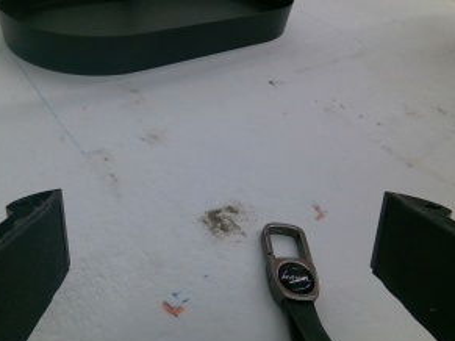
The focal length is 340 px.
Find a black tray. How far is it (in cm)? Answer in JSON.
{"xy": [82, 36], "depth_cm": 23.4}
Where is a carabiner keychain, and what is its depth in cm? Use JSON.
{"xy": [290, 271], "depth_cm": 15.0}
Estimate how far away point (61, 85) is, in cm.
24.4
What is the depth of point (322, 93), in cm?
28.1
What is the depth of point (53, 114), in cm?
22.0
